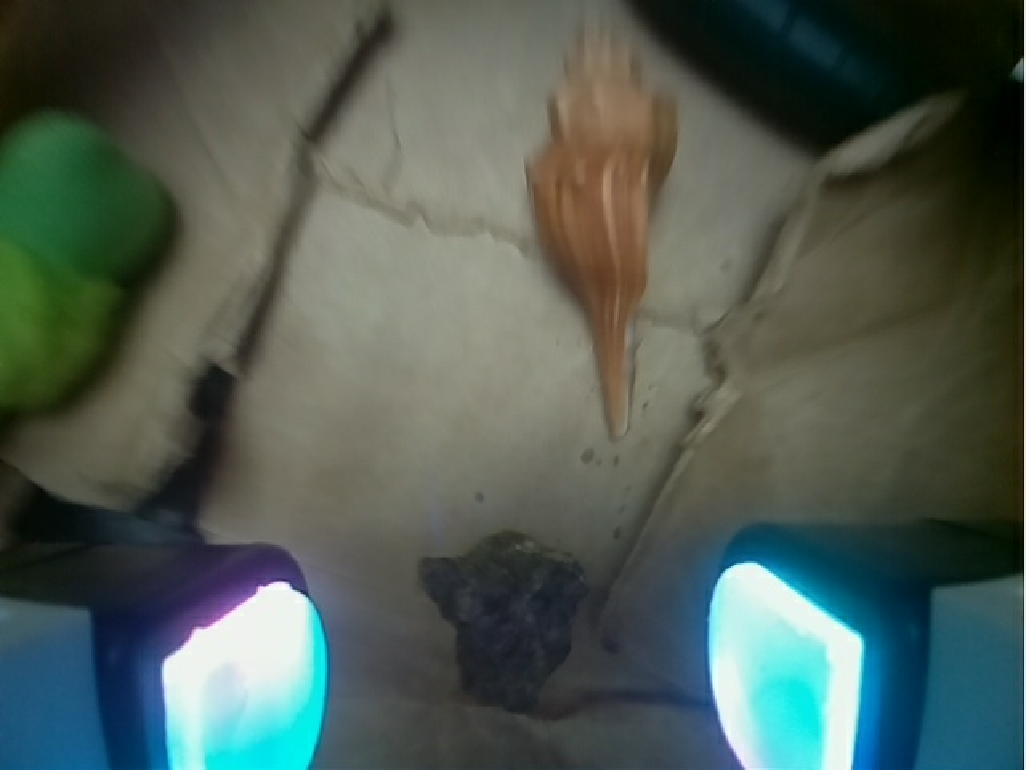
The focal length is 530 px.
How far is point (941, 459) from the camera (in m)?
0.112
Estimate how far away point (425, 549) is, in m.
0.126
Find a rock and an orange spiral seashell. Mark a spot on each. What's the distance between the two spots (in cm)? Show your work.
Rock: pixel (510, 618), depth ≈ 10.1 cm
Orange spiral seashell: pixel (605, 209), depth ≈ 9.1 cm
Difference across the image ≈ 7.7 cm
Depth difference = 10.1 − 9.1 = 1.0 cm
Distance = √(difference across the image² + depth difference²) = √(7.7² + 1.0²) = 7.8 cm
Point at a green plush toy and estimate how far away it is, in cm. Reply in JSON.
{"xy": [64, 271], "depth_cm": 9.5}
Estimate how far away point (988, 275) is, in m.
0.106
